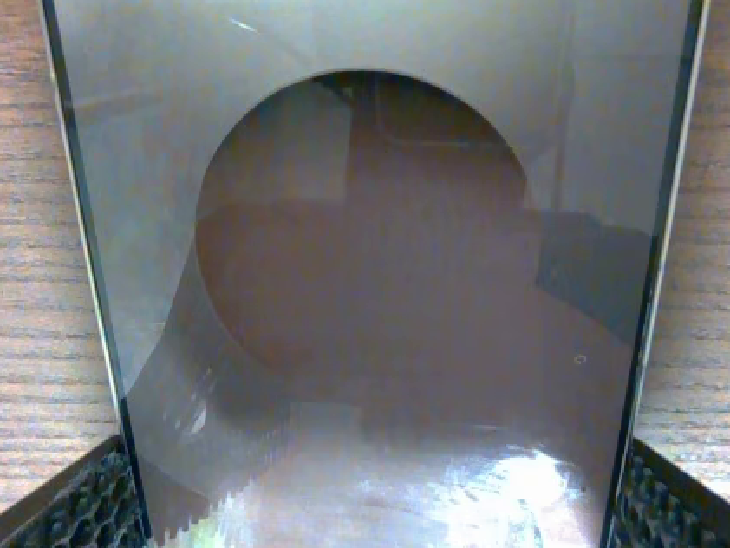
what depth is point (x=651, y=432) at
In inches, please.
3.6 in
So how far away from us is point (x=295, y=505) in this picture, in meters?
0.090 m
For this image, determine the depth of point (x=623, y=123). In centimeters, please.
6.7 cm
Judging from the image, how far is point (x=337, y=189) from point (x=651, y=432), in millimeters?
67 mm
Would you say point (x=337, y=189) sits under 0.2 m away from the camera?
yes
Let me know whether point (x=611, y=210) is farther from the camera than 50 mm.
yes
